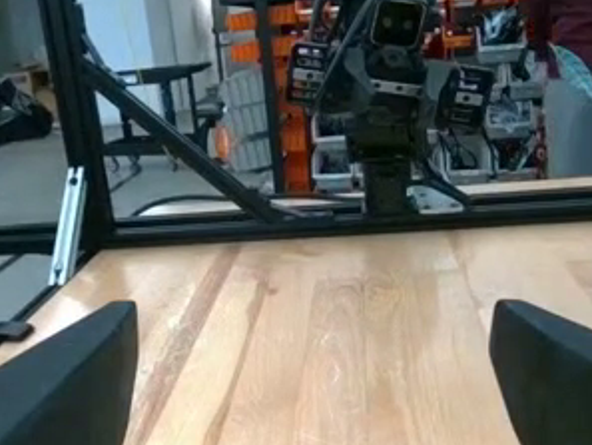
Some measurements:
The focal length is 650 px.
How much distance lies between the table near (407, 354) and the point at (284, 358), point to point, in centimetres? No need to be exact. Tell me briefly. 9 centimeters or so.
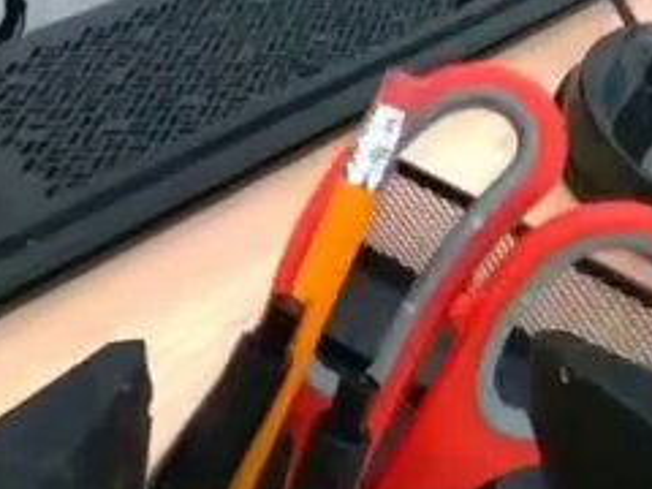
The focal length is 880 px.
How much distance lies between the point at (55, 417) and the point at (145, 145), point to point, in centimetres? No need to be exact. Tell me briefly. 60 centimeters or so.
